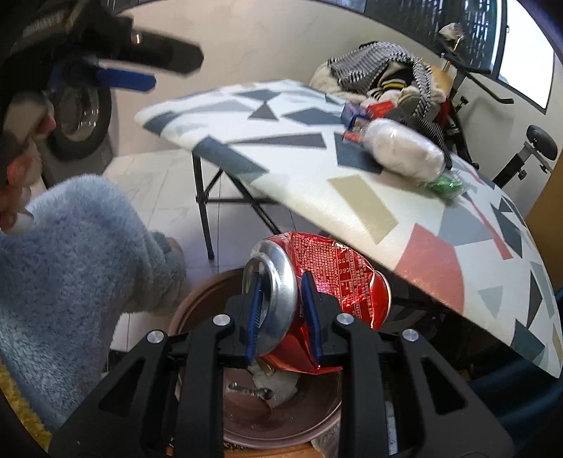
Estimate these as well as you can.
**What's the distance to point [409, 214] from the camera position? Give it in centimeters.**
About 20 centimeters.

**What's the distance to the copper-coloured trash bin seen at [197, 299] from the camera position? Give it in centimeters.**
About 27 centimeters.

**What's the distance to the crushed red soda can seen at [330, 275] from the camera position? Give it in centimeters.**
About 13 centimeters.

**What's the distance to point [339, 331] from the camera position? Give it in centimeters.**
About 7 centimeters.

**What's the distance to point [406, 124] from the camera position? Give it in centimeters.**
About 28 centimeters.

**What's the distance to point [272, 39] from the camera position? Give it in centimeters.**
About 83 centimeters.

